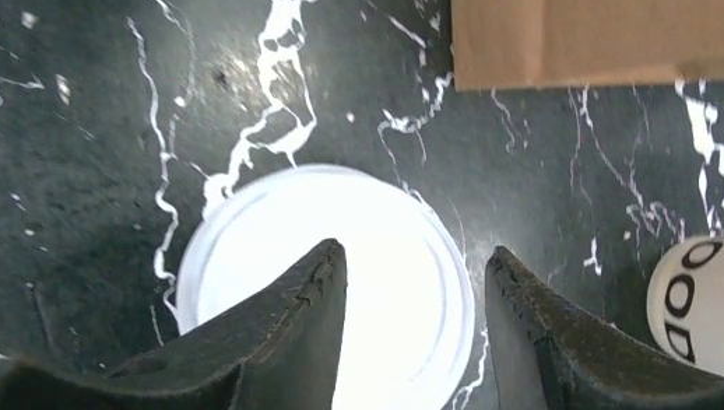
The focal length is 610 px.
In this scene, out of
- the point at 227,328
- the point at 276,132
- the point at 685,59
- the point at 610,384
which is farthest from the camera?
the point at 276,132

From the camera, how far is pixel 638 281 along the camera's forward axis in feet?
0.879

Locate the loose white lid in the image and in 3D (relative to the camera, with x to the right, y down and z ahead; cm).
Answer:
(246, 259), at (-3.7, 1.8, 20.4)

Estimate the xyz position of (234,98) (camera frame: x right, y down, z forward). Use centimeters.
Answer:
(-4.6, -3.9, 22.4)

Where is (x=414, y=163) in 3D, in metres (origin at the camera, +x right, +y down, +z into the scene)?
(0.021, -0.017, 0.241)

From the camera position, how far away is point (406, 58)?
237mm

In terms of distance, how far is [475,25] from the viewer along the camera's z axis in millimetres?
222

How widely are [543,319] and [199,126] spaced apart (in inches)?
6.42

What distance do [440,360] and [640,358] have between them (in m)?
0.140

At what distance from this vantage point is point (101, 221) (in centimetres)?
21.7

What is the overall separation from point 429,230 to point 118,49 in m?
0.124

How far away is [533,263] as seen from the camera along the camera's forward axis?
255 millimetres

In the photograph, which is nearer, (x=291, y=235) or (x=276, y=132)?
(x=291, y=235)

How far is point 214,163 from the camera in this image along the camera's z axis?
224 mm

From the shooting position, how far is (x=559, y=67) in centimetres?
17.3

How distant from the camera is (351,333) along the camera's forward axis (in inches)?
8.17

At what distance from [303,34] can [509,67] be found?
0.257 ft

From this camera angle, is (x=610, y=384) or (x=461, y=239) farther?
(x=461, y=239)
